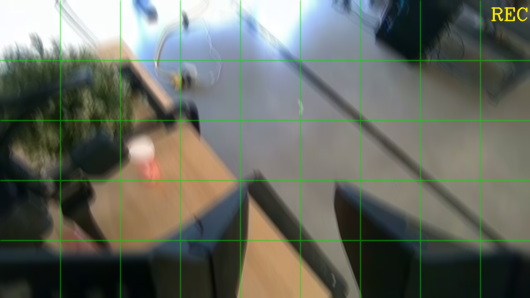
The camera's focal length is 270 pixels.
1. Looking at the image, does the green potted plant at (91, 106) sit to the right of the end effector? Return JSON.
{"estimate": false}
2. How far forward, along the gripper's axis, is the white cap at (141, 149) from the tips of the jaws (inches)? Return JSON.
{"estimate_in": 7.1}
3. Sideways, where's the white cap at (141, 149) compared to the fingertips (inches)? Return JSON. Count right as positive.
{"right_in": -6.0}
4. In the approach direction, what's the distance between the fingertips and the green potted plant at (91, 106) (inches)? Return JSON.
{"estimate_in": 9.7}
